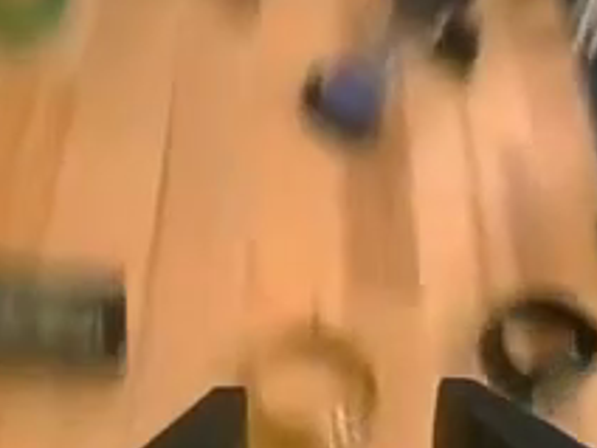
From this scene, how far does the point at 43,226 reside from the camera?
1.199 feet

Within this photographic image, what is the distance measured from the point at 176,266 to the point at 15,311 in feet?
0.256

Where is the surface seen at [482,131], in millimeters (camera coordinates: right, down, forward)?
(106, -53, 536)

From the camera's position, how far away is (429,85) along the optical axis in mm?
537

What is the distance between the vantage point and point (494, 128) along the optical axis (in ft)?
1.782

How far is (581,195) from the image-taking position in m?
0.541

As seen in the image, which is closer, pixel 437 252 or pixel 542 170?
pixel 437 252

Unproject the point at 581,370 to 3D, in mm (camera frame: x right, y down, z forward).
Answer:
(129, 67, 419)

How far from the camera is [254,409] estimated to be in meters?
0.355

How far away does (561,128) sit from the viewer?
574 mm

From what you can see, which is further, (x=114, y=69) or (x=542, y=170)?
(x=542, y=170)

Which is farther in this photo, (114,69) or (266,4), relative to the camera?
(266,4)

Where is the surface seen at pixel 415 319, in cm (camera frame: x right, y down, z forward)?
(5.4, 4.5, 42.6)

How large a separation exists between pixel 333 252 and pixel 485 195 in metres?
0.116

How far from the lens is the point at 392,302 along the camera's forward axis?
1.400 ft

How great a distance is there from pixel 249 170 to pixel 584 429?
20.1cm

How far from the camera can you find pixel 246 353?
37.5 cm

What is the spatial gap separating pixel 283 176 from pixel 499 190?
0.450 feet

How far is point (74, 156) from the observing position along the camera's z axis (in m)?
0.394

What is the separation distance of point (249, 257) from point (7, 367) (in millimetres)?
121

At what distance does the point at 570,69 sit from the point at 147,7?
11.77 inches
